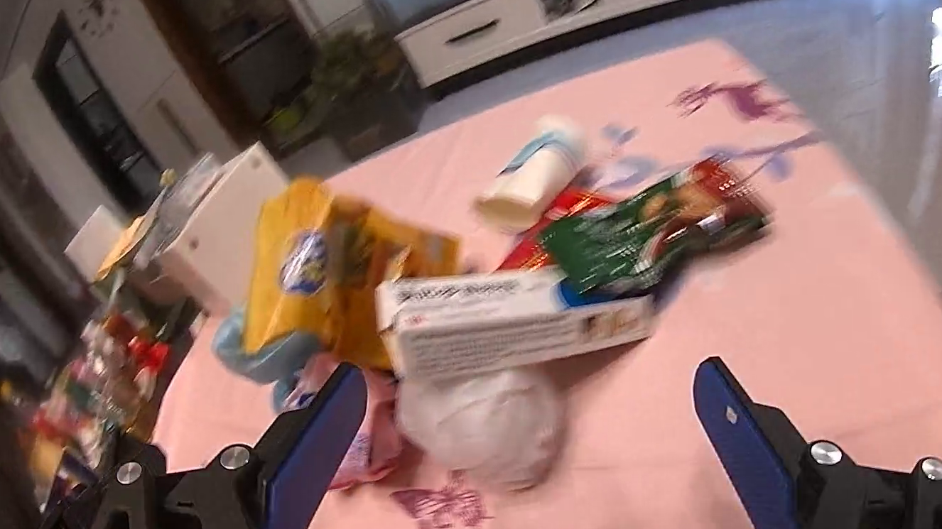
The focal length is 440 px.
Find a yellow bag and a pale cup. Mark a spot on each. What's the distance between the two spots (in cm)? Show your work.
Yellow bag: at (313, 275), depth ≈ 18.6 cm
Pale cup: at (540, 172), depth ≈ 29.5 cm
Difference across the image ≈ 12.5 cm
Depth difference = 29.5 - 18.6 = 10.9 cm
Distance = √(difference across the image² + depth difference²) = √(12.5² + 10.9²) = 16.6 cm
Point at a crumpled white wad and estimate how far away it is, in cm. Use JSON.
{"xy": [480, 431], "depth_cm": 16.4}
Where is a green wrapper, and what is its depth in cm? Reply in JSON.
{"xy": [647, 228], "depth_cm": 23.4}
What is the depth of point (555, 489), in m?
0.184
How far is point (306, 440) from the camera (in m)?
0.075
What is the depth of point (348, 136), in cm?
171.8
